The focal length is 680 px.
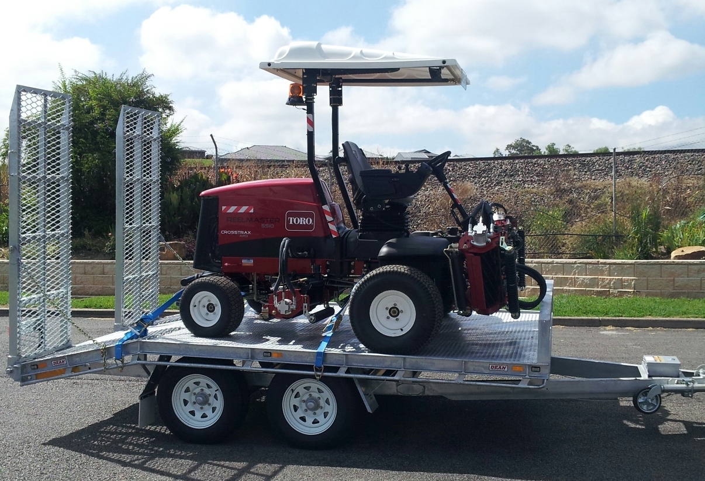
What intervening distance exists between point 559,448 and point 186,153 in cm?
1733

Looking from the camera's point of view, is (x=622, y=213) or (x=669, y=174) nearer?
(x=622, y=213)

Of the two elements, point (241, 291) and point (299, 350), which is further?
point (241, 291)

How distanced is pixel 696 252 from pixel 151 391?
1059 cm

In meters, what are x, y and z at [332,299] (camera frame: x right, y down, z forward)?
(-0.20, 0.58, 6.64)

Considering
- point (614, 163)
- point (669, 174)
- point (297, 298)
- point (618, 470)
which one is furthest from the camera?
point (669, 174)

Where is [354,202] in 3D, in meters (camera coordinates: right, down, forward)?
(0.02, -0.35, 6.28)

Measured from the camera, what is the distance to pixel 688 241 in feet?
44.7

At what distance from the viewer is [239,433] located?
228 inches

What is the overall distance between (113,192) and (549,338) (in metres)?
13.8

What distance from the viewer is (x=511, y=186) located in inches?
695

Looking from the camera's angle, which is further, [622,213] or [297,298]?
[622,213]

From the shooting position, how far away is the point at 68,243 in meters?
6.30

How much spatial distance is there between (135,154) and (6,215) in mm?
13578

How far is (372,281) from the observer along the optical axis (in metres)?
5.20

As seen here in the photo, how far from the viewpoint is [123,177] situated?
21.4 ft

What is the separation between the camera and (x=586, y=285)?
1239cm

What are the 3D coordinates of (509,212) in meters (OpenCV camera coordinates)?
(3.83, -0.69, 16.52)

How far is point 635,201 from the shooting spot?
1459 centimetres

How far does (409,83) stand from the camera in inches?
266

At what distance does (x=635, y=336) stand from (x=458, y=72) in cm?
572

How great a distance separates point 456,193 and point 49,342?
39.6 ft

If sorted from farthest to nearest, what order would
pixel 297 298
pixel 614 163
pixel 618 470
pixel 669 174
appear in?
pixel 669 174 → pixel 614 163 → pixel 297 298 → pixel 618 470
